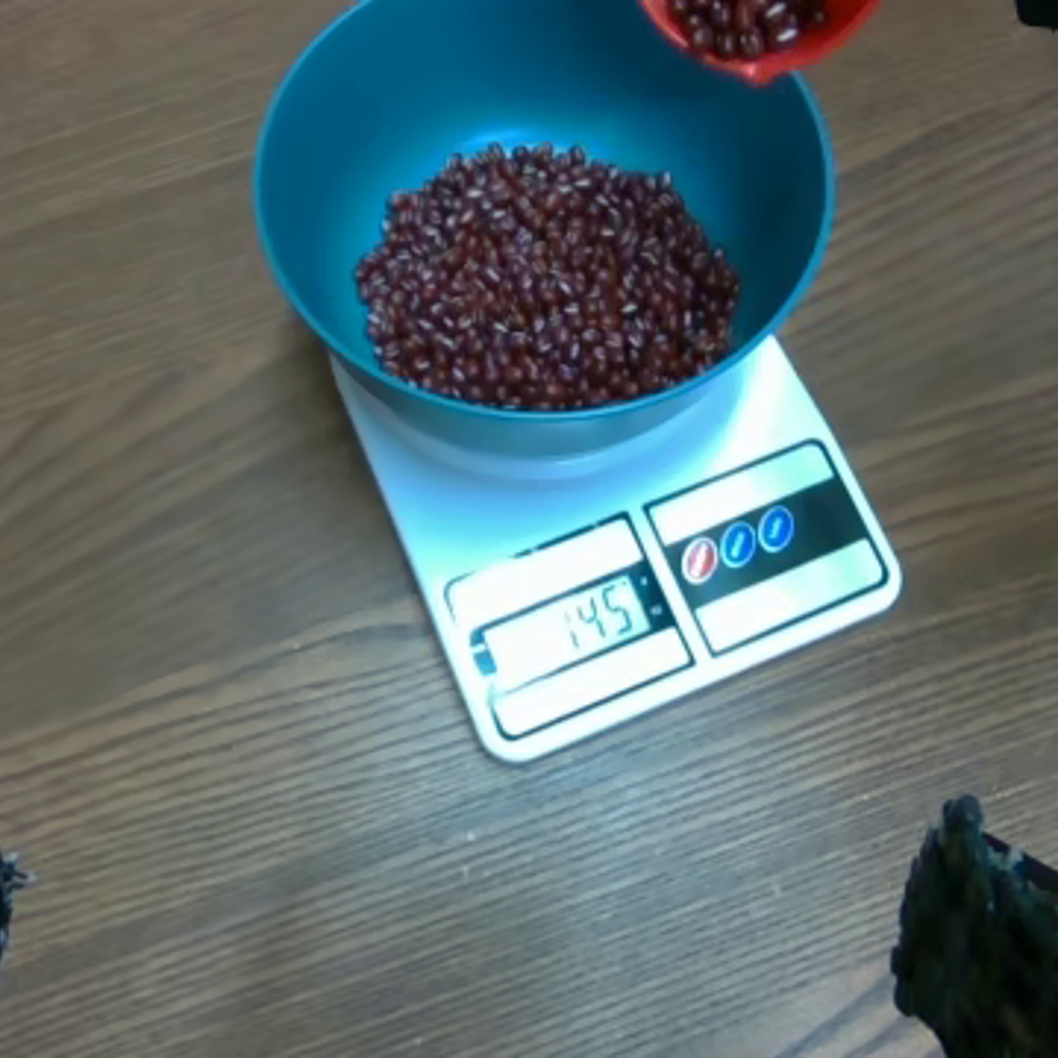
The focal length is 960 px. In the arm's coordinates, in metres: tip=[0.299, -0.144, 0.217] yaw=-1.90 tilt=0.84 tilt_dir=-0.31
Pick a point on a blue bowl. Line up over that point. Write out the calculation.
Blue bowl: at (430, 77)
Where the gripper would land: (480, 901)
Error right in the picture ~ -0.017 m
Error up in the picture ~ 0.264 m
Picture right, in the arm's axes = (cos(yaw), sin(yaw)) = (cos(-1.90), sin(-1.90)) = (-0.323, -0.946)
Picture up, in the arm's axes = (-sin(yaw), cos(yaw)) = (0.946, -0.323)
Move = error right * picture right + error up * picture up = -0.017 * (-0.323, -0.946) + 0.264 * (0.946, -0.323) = (0.255, -0.069) m
Target = tip + move = (0.299, -0.144) + (0.255, -0.069) = (0.554, -0.213) m
Length of the move = sqrt(0.255**2 + (-0.069)**2) = 0.264 m
Lined up before the move (within 0.02 m)? 0.264 >= 0.02, so no
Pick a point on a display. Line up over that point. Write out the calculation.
Display: at (595, 618)
Where the gripper would land: (480, 901)
Error right in the picture ~ 0.038 m
Error up in the picture ~ 0.087 m
Picture right, in the arm's axes = (cos(yaw), sin(yaw)) = (cos(-1.90), sin(-1.90)) = (-0.323, -0.946)
Picture up, in the arm's axes = (-sin(yaw), cos(yaw)) = (0.946, -0.323)
Move = error right * picture right + error up * picture up = 0.038 * (-0.323, -0.946) + 0.087 * (0.946, -0.323) = (0.070, -0.064) m
Target = tip + move = (0.299, -0.144) + (0.070, -0.064) = (0.369, -0.208) m
Length of the move = sqrt(0.070**2 + (-0.064)**2) = 0.095 m
Lined up before the move (within 0.02 m)? 0.095 >= 0.02, so no
